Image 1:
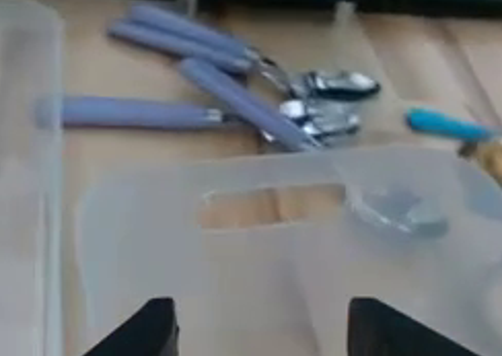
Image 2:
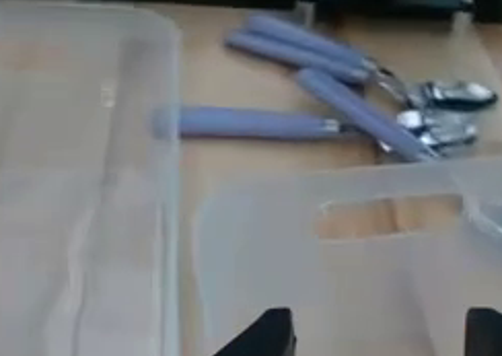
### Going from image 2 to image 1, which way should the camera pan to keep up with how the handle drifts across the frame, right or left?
left

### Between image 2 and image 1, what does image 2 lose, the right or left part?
right

